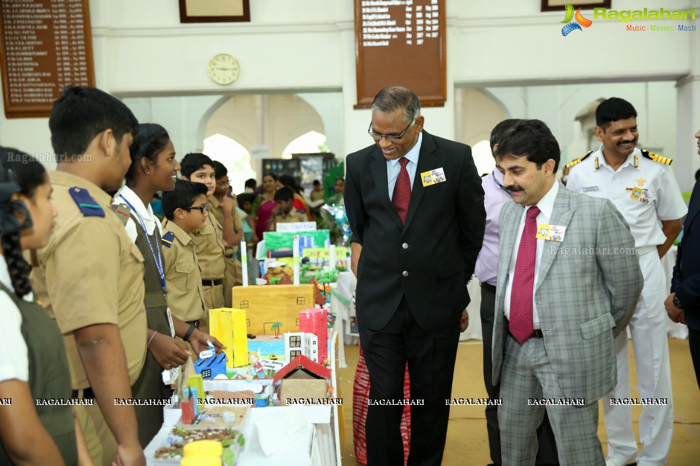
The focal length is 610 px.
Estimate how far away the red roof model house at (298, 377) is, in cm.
205.3
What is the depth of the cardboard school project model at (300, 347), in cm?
244.5
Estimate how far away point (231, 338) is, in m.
2.484
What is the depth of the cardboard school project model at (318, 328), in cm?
259.6
